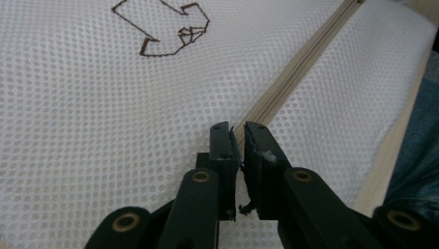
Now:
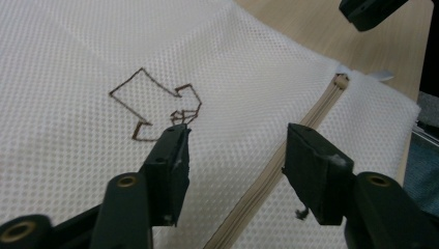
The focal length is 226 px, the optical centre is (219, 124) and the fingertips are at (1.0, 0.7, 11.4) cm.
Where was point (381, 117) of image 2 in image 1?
[396, 35]
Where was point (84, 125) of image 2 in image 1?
[89, 39]
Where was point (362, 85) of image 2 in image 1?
[380, 2]
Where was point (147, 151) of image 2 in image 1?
[157, 66]
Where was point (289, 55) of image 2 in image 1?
out of view
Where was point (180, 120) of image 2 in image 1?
[189, 36]
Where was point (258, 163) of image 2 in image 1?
[265, 84]
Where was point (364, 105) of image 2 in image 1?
[380, 21]
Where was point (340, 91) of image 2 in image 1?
[356, 4]
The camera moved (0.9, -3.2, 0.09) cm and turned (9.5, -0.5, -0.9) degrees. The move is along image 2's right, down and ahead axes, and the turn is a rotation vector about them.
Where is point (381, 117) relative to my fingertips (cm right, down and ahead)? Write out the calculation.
Match in image 1: (396, 35)
Lens distortion: small
Without the rotation = (396, 35) rotated by (-9.5, 0.5, 0.9) degrees = (392, 78)
Parallax in y = 78 − 117 = -39 px
Pixels from centre = 78 − 124 = -46 px
Depth = (focal length × move down − pixels from centre × move ahead) / parallax = (226 × (-3.2) − (-46) × 0.09) / (-39) = (-723.2 − (-4.14)) / (-39) = -719.06 / (-39) = 18.4 cm
Right of the camera ≈ 13.4 cm
Down from the camera ≈ -0.6 cm
From the fingertips = (right, down, depth) − fingertips = (13.4, -0.6, 18.4) − (1.0, 0.7, 11.4) = (12.4, -1.3, 7.0) cm
Between the fingers? no
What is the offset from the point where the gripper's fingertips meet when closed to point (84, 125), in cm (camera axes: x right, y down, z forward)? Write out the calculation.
Match in image 1: (89, 39)
Lens distortion: small
Without the rotation = (89, 39) rotated by (-9.5, 0.5, 0.9) degrees = (99, 78)
Parallax in y = 78 − 125 = -47 px
Pixels from centre = 78 − 124 = -46 px
Depth = (focal length × move down − pixels from centre × move ahead) / parallax = (226 × (-3.2) − (-46) × 0.09) / (-47) = (-723.2 − (-4.14)) / (-47) = -719.06 / (-47) = 15.3 cm
Right of the camera ≈ -9.3 cm
Down from the camera ≈ 0.0 cm
From the fingertips = (right, down, depth) − fingertips = (-9.3, 0.0, 15.3) − (1.0, 0.7, 11.4) = (-10.3, -0.7, 3.9) cm
Between the fingers? no
